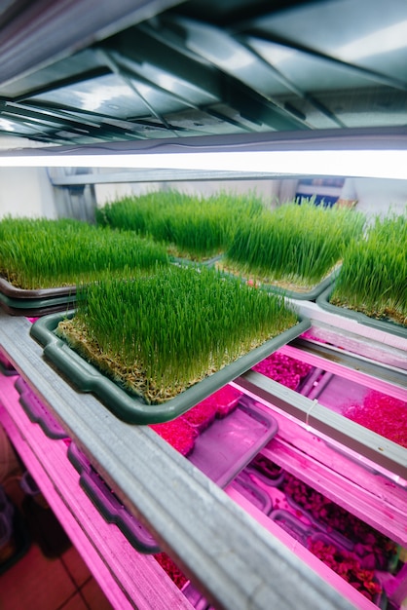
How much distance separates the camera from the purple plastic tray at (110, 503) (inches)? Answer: 24.7 inches
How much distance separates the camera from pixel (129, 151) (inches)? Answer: 26.1 inches
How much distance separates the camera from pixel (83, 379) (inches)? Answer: 21.0 inches
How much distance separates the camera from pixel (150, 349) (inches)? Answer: 22.4 inches
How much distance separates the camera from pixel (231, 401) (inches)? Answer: 36.7 inches
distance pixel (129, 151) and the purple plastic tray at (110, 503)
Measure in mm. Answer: 637 millimetres
